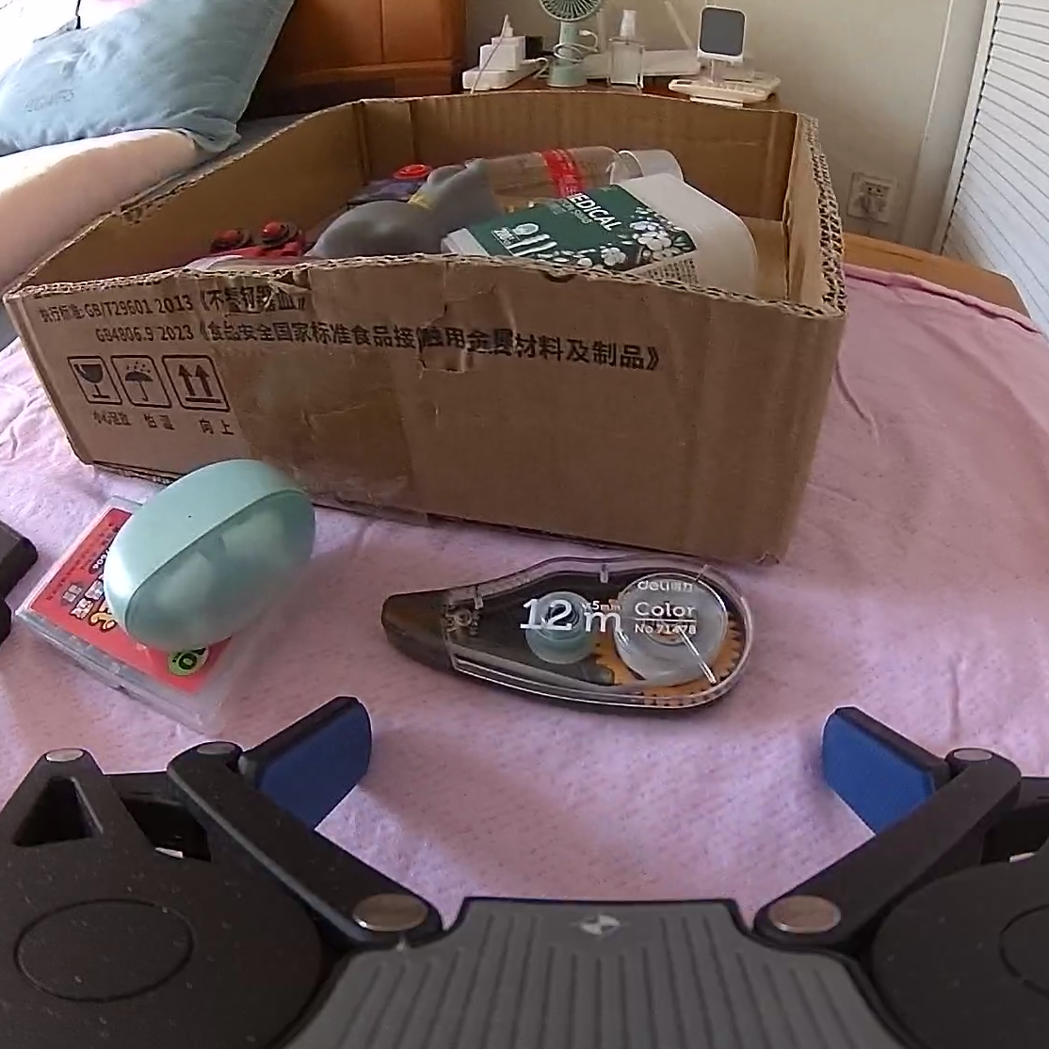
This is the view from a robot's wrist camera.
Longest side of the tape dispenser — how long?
~3.3 inches
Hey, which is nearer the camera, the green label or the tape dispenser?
the tape dispenser
